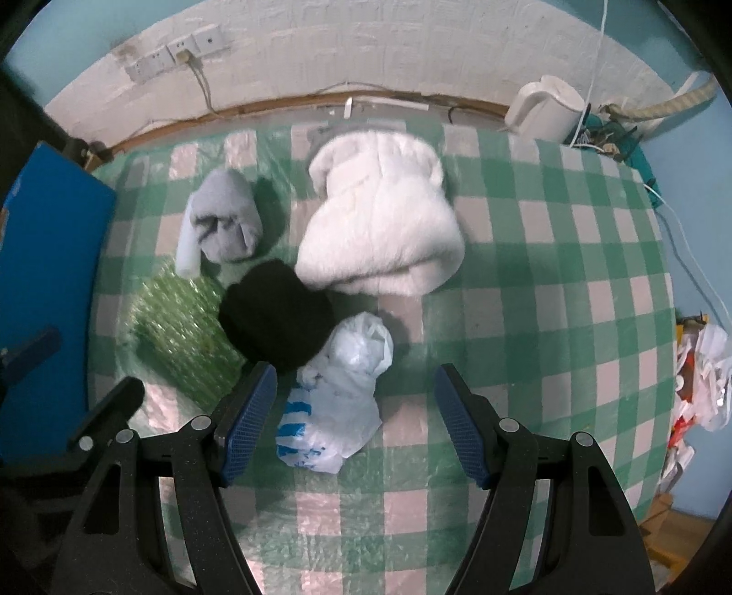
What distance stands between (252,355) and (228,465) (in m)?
0.093

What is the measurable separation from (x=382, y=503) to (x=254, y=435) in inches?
4.90

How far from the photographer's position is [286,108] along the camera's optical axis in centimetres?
66.8

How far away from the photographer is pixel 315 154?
0.465 feet

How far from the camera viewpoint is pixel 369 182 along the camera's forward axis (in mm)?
131

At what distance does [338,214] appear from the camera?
0.136 m

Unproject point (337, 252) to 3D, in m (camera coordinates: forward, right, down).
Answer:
(0.135, -0.008, -0.021)

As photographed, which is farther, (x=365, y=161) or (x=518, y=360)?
(x=518, y=360)

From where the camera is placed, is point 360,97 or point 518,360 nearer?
point 518,360

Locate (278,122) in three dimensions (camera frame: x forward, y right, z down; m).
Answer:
(0.659, -0.207, -0.481)

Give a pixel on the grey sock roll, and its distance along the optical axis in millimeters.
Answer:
(227, 223), 167 millimeters

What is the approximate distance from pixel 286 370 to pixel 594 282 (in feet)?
0.807

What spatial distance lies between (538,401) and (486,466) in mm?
144

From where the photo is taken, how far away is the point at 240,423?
0.251 feet

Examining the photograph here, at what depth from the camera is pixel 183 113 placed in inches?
25.13

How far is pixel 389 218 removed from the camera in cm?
12.0

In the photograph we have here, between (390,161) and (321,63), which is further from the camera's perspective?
(321,63)

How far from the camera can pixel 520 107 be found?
0.423 meters
